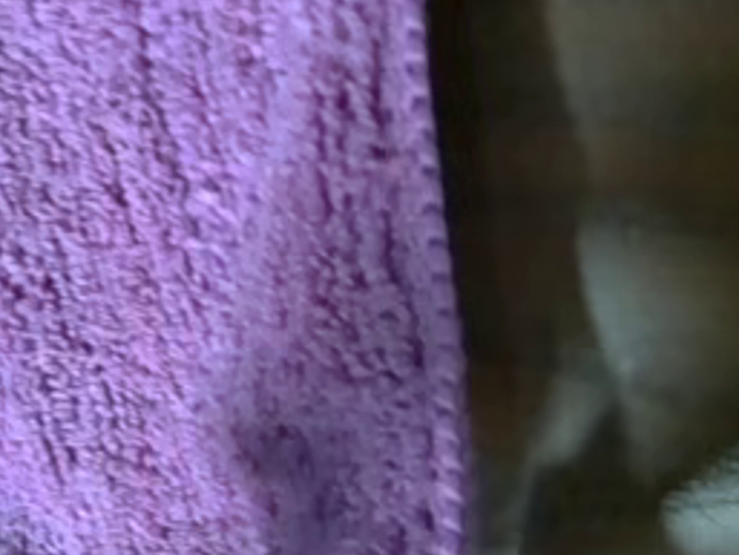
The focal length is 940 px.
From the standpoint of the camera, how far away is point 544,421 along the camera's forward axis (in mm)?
95

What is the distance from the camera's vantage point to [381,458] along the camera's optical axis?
0.095 metres

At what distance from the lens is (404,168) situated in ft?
0.288

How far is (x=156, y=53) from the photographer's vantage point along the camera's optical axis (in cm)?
9.8

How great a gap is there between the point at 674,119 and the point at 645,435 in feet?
0.098

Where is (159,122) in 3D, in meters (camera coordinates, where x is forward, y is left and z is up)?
(0.100, 0.023, 0.017)

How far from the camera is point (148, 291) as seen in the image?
10.8 cm

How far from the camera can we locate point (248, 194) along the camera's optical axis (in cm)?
9.7

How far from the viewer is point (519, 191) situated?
0.089 metres

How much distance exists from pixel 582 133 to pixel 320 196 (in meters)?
0.025

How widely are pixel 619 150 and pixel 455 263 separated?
0.062 ft

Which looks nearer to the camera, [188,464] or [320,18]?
[320,18]

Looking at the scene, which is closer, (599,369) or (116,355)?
(599,369)

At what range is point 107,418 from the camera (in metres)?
0.116

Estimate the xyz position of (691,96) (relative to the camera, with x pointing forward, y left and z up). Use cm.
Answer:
(8.0, -2.6, 1.5)

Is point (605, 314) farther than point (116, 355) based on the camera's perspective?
No

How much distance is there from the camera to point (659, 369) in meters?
0.088

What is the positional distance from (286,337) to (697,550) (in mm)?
46

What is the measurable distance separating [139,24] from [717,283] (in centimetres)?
6.2

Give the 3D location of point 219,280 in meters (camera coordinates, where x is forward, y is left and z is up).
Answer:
(0.102, 0.017, 0.000)
